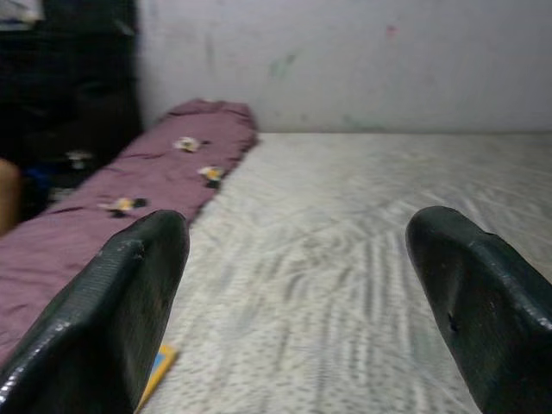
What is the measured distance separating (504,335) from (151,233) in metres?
0.074

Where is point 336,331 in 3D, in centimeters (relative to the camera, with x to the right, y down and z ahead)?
(9.6, 20.5, 57.2)

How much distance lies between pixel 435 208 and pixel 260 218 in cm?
81.1

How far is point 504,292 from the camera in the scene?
0.063 metres

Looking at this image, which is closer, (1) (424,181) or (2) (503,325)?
(2) (503,325)

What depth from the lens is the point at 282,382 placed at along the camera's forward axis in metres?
0.499

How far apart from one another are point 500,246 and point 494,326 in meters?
0.016

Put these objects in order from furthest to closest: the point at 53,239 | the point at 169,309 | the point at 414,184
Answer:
the point at 414,184
the point at 53,239
the point at 169,309

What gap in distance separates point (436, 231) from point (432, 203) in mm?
897

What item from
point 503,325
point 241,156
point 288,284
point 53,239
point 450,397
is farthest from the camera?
point 241,156

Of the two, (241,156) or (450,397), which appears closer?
(450,397)

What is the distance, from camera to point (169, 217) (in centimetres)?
9.4

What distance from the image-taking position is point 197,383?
50.8 centimetres

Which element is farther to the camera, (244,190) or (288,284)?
(244,190)

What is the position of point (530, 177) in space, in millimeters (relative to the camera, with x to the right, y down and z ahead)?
(725, -82, 1006)

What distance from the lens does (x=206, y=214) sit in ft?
3.084

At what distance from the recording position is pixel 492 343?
6.7 centimetres

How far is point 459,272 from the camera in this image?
77mm

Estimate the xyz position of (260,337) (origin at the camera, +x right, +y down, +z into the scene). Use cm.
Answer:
(-2.9, 21.4, 57.2)

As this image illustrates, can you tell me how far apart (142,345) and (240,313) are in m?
0.573

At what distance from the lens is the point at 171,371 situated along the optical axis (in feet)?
1.736

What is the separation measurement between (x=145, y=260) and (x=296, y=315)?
1.860 feet

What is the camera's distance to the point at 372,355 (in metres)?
0.527
